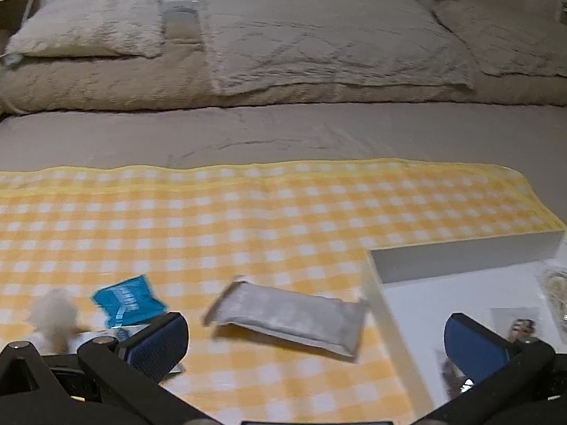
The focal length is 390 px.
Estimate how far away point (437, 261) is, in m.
0.423
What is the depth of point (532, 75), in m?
1.017
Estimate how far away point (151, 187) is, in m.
0.524
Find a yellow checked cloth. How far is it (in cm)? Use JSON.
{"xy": [286, 224], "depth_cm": 49.5}
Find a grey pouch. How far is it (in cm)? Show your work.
Pixel: (327, 323)
Endpoints: (217, 298), (360, 330)
Size in the image = √((360 - 217)² + (330 - 298)²) = 147 px
Actual size ≈ 14.0 cm
Distance = focal length × actual size / size in the image = 390 × 14.0 / 147 = 37.1 cm
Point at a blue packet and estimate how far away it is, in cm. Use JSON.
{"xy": [127, 302], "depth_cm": 34.0}
